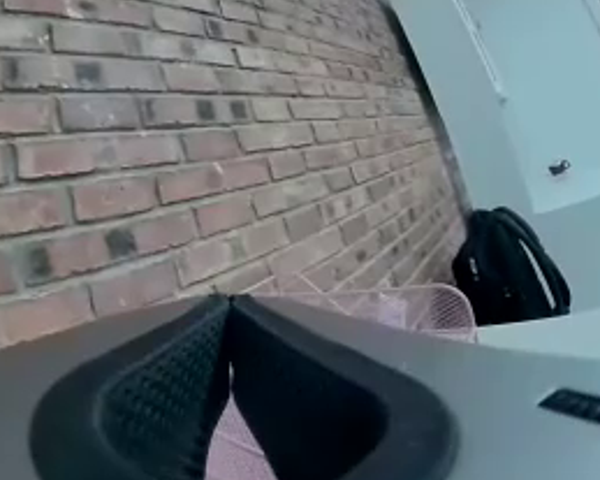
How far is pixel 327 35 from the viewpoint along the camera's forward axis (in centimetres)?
93.1

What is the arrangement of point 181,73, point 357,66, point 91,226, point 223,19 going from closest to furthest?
point 91,226
point 181,73
point 223,19
point 357,66

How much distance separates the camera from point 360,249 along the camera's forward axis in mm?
848

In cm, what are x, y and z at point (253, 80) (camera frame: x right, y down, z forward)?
(-8.6, -31.5, 64.1)

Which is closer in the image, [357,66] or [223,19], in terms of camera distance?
[223,19]

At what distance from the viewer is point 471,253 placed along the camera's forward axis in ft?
3.359

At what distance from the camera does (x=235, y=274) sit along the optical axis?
55.2 cm

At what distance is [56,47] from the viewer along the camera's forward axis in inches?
13.32

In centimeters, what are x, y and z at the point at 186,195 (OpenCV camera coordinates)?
(-16.4, -5.9, 49.2)

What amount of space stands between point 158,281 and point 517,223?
985 millimetres

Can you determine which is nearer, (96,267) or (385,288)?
(96,267)

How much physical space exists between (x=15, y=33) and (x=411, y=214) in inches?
43.71

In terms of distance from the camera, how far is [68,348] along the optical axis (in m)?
0.077

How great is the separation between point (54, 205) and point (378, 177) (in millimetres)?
834

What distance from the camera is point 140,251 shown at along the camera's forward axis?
16.93 inches

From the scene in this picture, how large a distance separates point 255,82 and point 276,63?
0.107 meters

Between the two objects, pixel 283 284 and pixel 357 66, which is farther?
pixel 357 66

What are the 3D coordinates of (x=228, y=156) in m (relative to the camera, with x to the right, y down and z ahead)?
(-0.118, -0.136, 0.566)

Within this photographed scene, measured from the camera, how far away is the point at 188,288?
0.484m

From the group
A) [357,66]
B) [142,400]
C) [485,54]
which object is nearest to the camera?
[142,400]

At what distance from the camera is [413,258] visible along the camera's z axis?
1082 millimetres

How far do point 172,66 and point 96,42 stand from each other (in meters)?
0.136

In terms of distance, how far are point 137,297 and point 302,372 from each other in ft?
1.280
